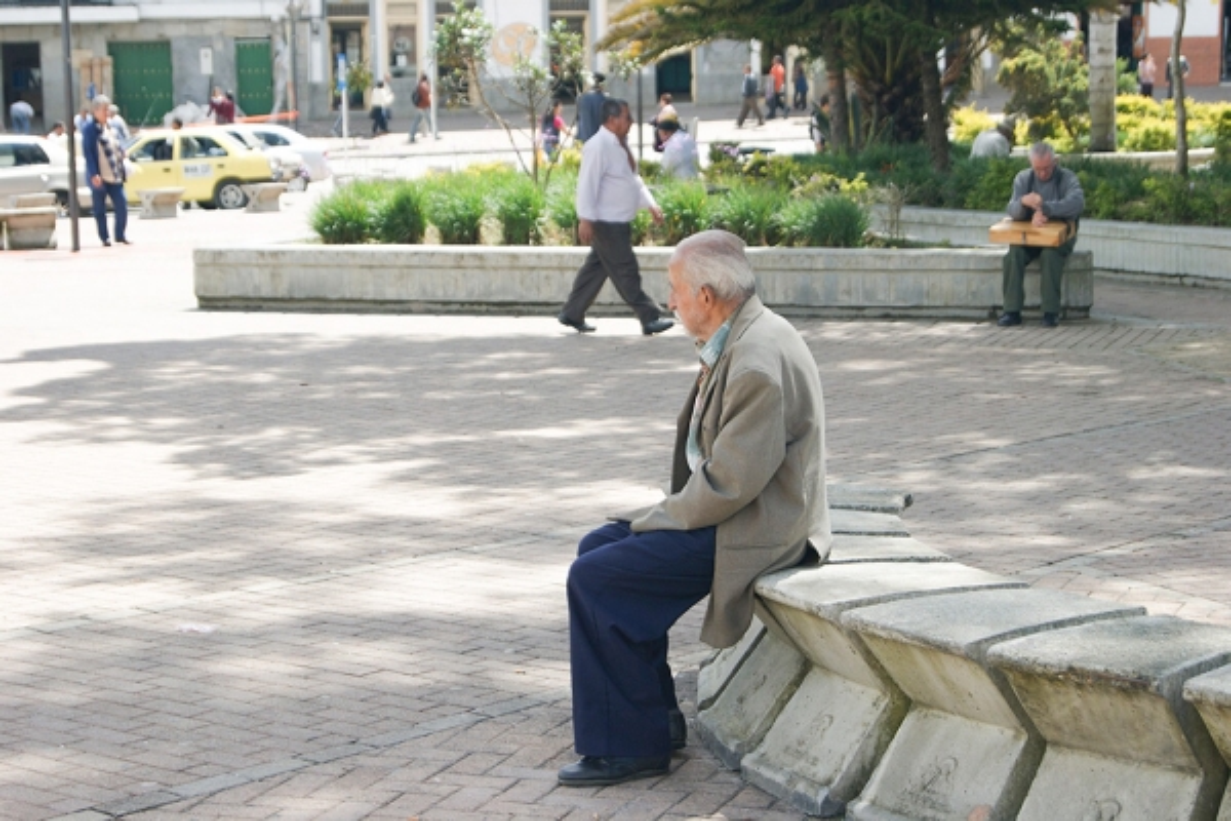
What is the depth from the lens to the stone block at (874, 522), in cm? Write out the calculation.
Opposite edges: (830, 521), (905, 525)
True span across the line of sight: about 23.4 cm
Apparent span = sqrt((905 - 830)^2 + (525 - 521)^2) = 75 px
Focal length: about 1870 px
Distance = focal length * true span / apparent span = 1870 * 23.4 / 75 = 583.4 cm
